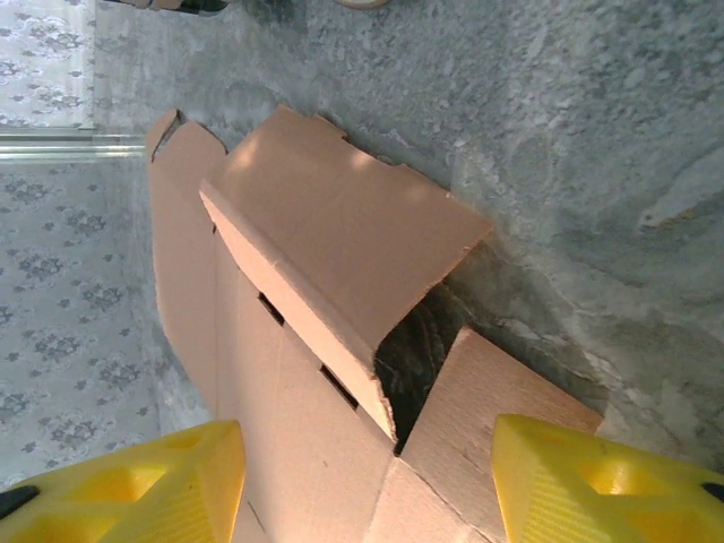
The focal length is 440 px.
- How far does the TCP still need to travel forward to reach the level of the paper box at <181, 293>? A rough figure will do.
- That'd be 19 centimeters.
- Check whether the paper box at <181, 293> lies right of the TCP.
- no
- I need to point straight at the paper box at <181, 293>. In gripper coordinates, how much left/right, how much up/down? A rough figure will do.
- The gripper should go 12 centimeters left and 7 centimeters down.
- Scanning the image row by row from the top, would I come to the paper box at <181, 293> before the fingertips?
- Yes.
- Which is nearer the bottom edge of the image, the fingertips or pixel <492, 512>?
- Pixel <492, 512> is closer to the bottom edge than the fingertips.
